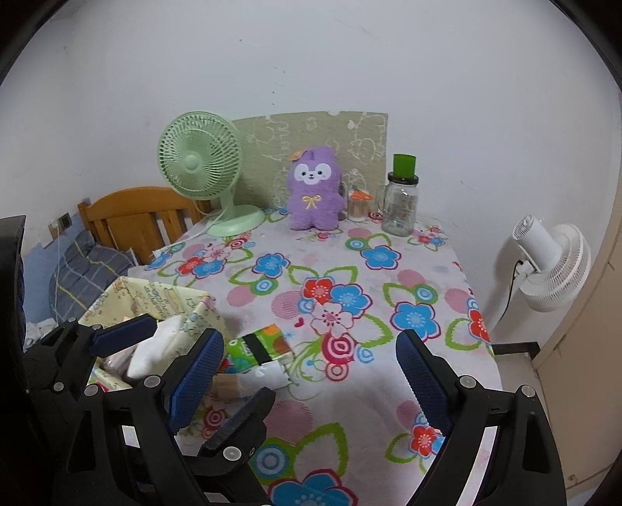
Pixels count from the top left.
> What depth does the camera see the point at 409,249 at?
Roughly 48.6 cm from the viewpoint.
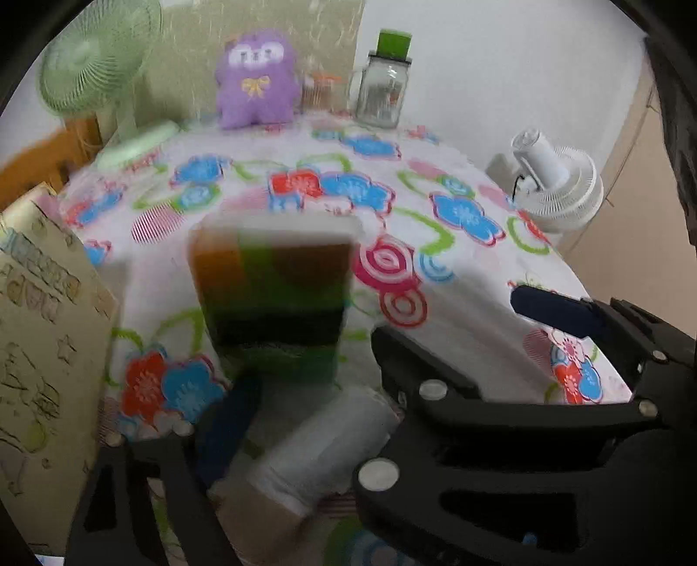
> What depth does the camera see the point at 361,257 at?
Roughly 17.7 cm from the viewpoint.
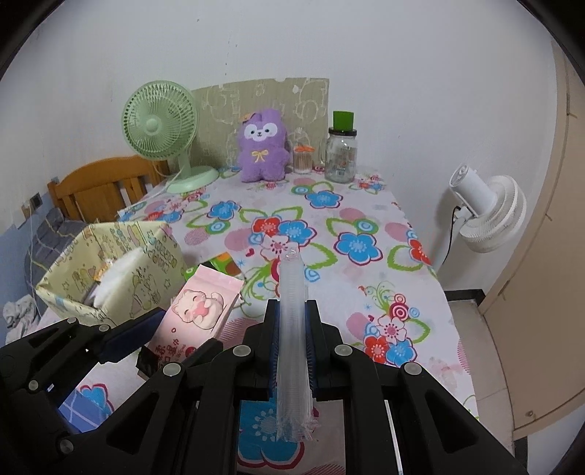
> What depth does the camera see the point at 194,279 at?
Roughly 14.7 cm from the viewpoint.
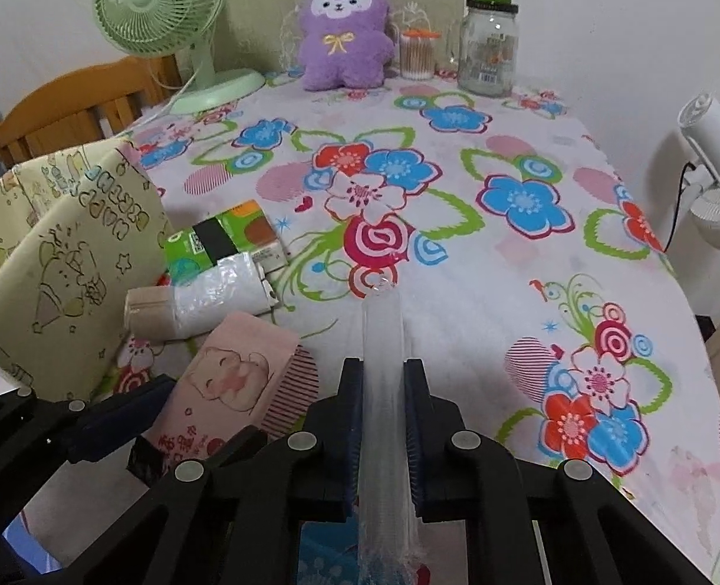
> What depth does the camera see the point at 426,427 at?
Roughly 8.7 cm from the viewpoint.
